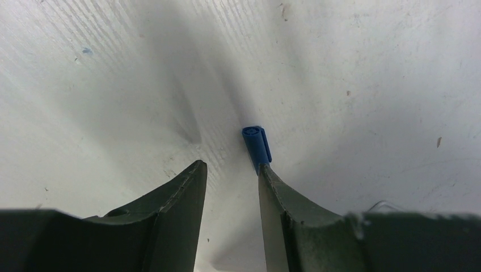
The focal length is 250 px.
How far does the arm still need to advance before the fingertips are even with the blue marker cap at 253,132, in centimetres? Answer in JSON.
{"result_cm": 2}
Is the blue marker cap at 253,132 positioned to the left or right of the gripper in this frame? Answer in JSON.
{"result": "right"}
